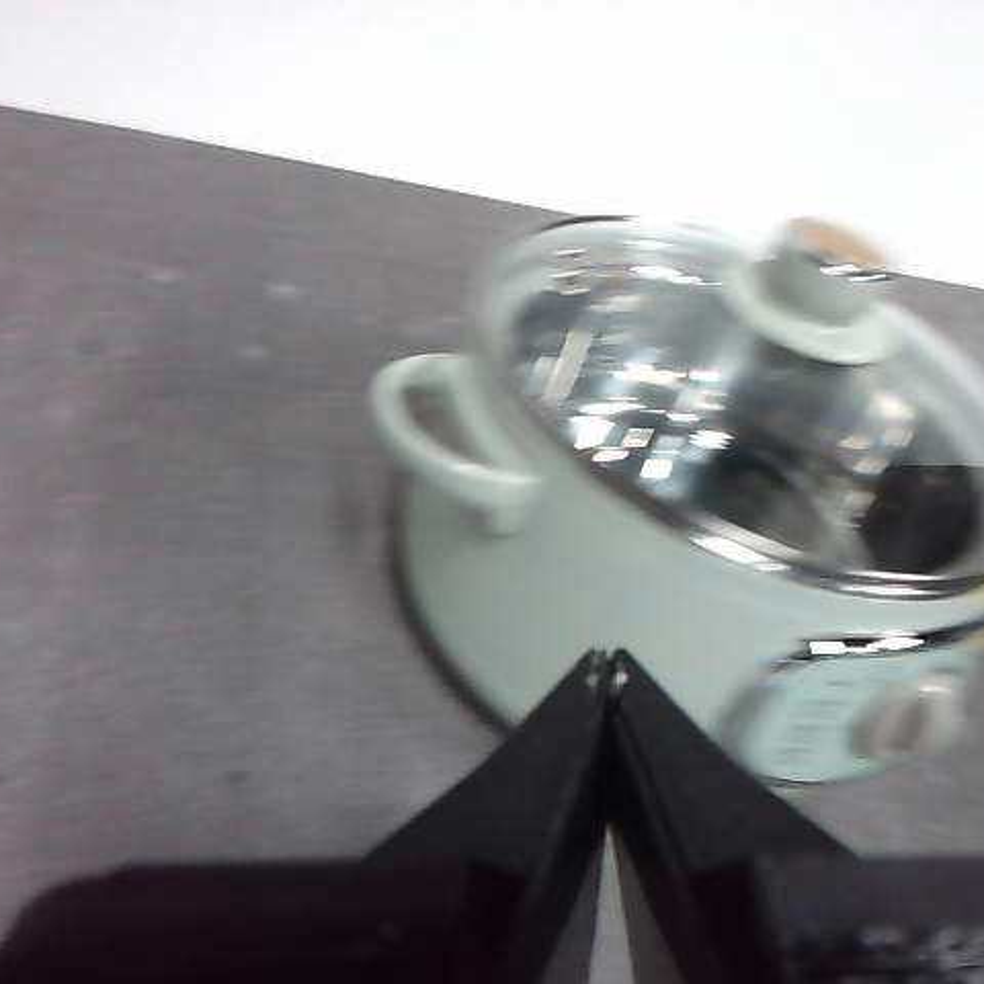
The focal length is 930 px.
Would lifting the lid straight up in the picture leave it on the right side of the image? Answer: Yes.
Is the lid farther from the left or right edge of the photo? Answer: Left.
